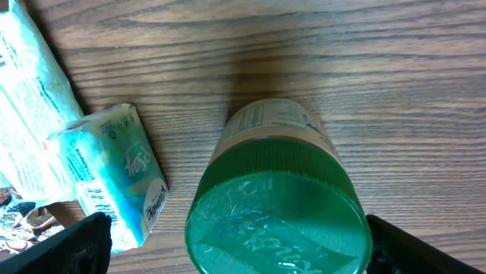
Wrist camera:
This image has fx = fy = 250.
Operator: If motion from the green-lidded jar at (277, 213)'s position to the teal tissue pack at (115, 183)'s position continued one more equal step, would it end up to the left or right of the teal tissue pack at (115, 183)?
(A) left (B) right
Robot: A
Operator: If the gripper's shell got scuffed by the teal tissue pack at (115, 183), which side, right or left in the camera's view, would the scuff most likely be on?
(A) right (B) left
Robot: B
